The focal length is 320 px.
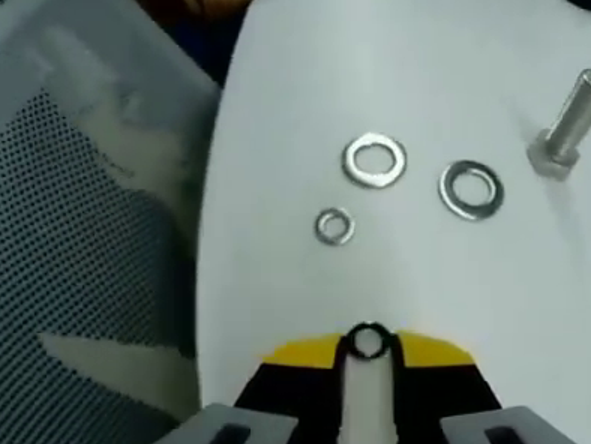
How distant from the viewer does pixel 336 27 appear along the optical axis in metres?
0.234

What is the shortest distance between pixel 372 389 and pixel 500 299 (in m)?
0.068

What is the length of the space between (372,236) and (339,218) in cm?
1.8

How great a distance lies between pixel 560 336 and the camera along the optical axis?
0.326 ft

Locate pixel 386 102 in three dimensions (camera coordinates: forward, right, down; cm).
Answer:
(18.1, 5.5, -7.4)

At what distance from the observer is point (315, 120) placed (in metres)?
0.185

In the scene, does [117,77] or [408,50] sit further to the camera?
[408,50]

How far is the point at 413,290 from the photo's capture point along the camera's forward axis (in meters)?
0.129

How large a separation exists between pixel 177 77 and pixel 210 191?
9.3 cm

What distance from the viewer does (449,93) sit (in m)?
0.175

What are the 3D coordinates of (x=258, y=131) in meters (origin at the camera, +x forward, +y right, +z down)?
(0.191, -0.024, -0.055)

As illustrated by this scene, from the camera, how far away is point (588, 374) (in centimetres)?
8.6

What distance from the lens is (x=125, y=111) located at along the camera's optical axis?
0.169m

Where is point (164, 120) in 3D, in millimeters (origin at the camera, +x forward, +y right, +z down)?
(195, -91, -65)

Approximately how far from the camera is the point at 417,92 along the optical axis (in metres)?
0.180

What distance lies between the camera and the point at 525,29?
0.652 ft

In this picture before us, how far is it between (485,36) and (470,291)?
0.219 meters

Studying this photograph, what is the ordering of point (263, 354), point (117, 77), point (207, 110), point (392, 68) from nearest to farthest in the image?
point (263, 354) < point (117, 77) < point (392, 68) < point (207, 110)

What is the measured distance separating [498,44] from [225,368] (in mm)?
295

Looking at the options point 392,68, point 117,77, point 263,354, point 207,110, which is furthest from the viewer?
point 207,110

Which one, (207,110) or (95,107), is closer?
(95,107)

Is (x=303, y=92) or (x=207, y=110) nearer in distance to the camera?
(x=303, y=92)

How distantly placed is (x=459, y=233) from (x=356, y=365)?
3.01 inches
